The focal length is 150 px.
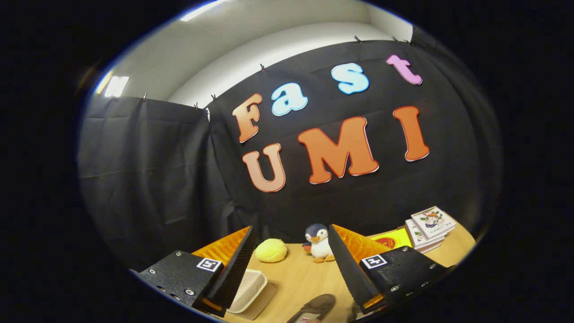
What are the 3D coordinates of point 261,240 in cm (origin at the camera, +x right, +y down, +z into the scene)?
(-24.6, 69.4, 106.0)

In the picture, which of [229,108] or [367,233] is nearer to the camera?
[367,233]

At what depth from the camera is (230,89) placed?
1.088 m

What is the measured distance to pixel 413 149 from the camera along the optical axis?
0.539 metres

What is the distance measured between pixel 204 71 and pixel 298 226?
2439 millimetres

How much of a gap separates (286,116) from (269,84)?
1.121ft

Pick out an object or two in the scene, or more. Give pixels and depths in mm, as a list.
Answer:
- yellow fluffy round soft toy [271,250]: 593 mm
- pale wooden counter [301,277]: 434 mm

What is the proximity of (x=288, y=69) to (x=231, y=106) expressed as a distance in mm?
592

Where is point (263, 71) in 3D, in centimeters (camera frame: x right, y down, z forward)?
(-22.2, -86.0, 90.2)

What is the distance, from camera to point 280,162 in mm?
883

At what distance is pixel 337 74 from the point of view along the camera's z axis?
0.661m

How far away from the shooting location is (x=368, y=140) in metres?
0.640

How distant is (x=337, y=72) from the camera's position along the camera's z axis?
0.660 metres

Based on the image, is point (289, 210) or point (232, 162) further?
point (232, 162)

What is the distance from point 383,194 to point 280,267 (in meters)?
0.645

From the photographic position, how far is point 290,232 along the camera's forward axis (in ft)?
3.039

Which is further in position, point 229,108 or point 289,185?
point 229,108

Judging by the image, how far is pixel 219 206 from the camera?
38.86 inches
